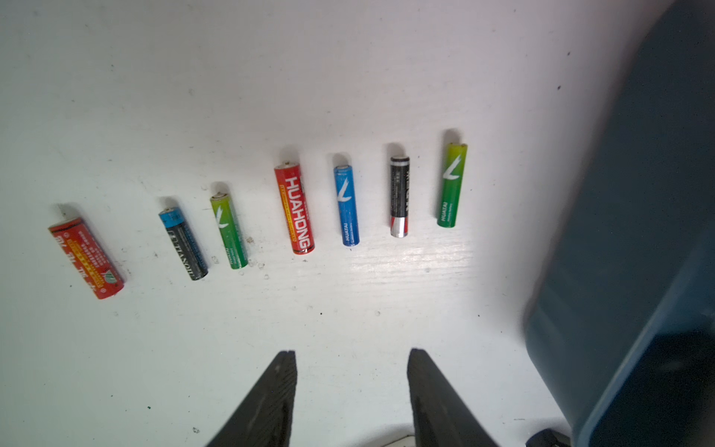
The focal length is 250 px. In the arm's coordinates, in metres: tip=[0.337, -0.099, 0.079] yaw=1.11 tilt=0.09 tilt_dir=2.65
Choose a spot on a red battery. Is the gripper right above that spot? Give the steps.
Red battery: pixel (73, 236)
Spot straight below the gripper: (354, 261)
Gap right in the image ≈ -0.161 m
Gap up in the image ≈ 0.023 m
Image right, in the arm's axes = (cos(yaw), sin(yaw)) = (cos(1.11), sin(1.11)) = (0.445, 0.896)
Image up, in the arm's axes = (-sin(yaw), cos(yaw)) = (-0.896, 0.445)
Move = gap right × image right + gap up × image up = -0.161 × (0.445, 0.896) + 0.023 × (-0.896, 0.445) = (-0.092, -0.134) m
New position = tip + move = (0.337, -0.099) + (-0.092, -0.134) = (0.245, -0.233) m
Length of the move = √((-0.092)² + (-0.134)²) = 0.163 m
Lined up (within 0.02 m)? 0.163 ≥ 0.02, so no
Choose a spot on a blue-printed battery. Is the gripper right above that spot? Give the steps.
Blue-printed battery: pixel (343, 171)
Spot straight below the gripper: (354, 261)
Gap right in the image ≈ -0.006 m
Gap up in the image ≈ 0.056 m
Image right, in the arm's axes = (cos(yaw), sin(yaw)) = (cos(1.11), sin(1.11)) = (0.445, 0.896)
Image up, in the arm's axes = (-sin(yaw), cos(yaw)) = (-0.896, 0.445)
Move = gap right × image right + gap up × image up = -0.006 × (0.445, 0.896) + 0.056 × (-0.896, 0.445) = (-0.053, 0.020) m
New position = tip + move = (0.337, -0.099) + (-0.053, 0.020) = (0.284, -0.079) m
Length of the move = √((-0.053)² + 0.020²) = 0.057 m
Lined up (within 0.02 m)? 0.057 ≥ 0.02, so no
